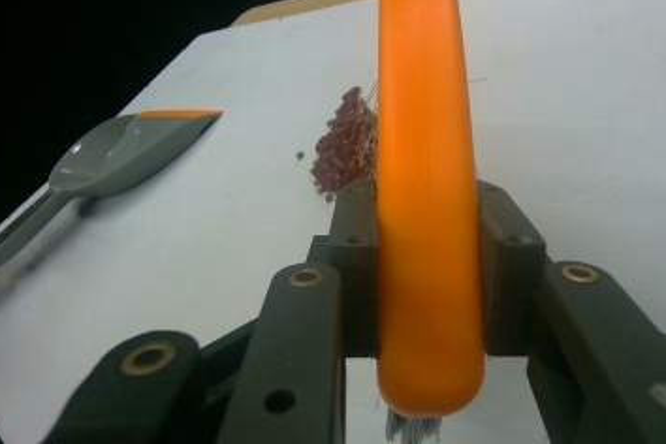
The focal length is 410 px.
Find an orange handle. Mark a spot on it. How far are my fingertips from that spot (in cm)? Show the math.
Where the fingertips would meet: at (420, 249), depth: about 11.2 cm
Orange handle: at (429, 251), depth: about 8.8 cm
Forward = object depth - fingertip depth = 8.8 - 11.2 = -2.4 cm
Right of the fingertips: about 0.0 cm
Down from the fingertips: about -0.1 cm
Total distance = sqrt(forward^2 + right^2 + down^2) = sqrt((-2.4)^2 + 0.0^2 + (-0.1)^2) = 2.4 cm
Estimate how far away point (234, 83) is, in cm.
47.1
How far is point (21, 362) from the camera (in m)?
0.306
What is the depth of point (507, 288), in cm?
8.0
